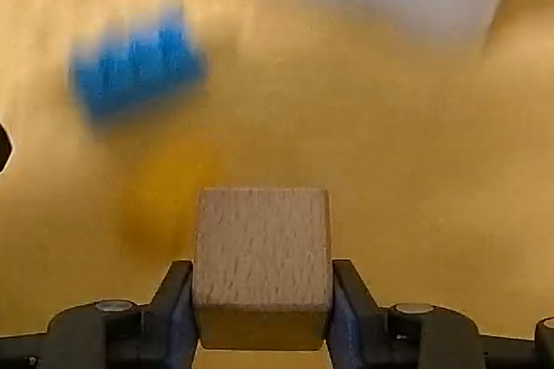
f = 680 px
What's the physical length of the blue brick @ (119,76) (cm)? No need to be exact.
5 centimeters

